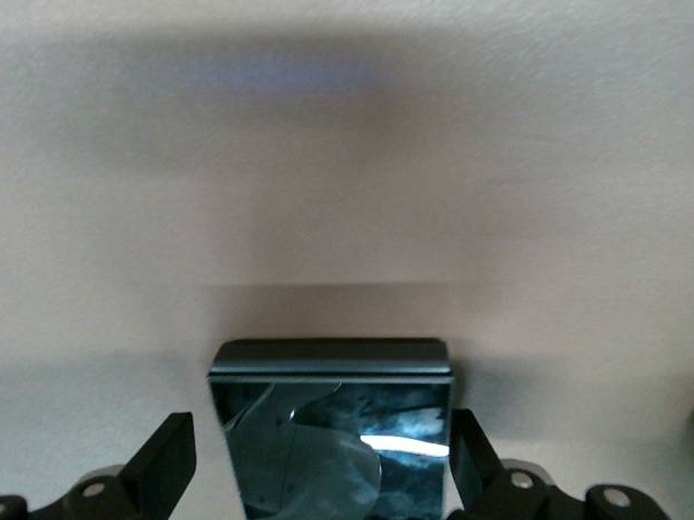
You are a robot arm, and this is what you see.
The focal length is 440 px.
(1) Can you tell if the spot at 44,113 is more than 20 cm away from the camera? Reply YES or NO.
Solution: NO.
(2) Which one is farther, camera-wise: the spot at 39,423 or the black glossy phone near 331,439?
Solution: The spot at 39,423.
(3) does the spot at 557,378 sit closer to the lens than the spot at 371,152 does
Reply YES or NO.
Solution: NO.
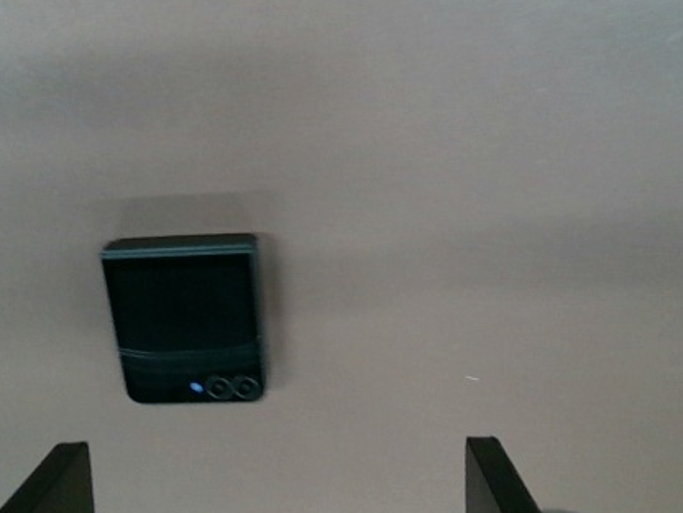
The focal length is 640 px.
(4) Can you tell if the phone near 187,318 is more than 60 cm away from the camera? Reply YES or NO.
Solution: NO.
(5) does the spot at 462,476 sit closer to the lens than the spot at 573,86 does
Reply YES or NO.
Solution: NO.
